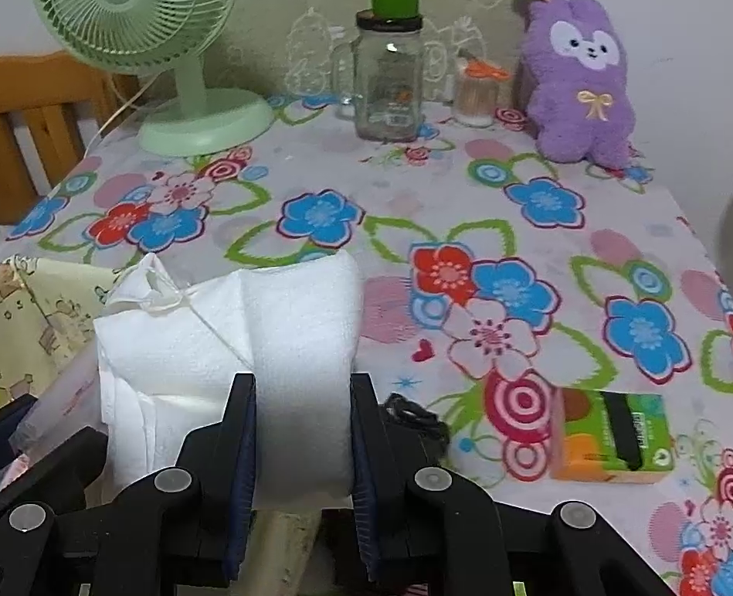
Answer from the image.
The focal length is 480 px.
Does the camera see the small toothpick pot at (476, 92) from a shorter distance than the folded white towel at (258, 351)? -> no
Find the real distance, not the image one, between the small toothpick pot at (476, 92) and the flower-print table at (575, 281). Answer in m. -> 0.286 m
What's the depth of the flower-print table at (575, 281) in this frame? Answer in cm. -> 36.0 cm
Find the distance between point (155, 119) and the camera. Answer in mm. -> 526 mm
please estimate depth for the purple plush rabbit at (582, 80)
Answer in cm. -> 45.7 cm
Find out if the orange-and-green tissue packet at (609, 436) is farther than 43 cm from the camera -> no
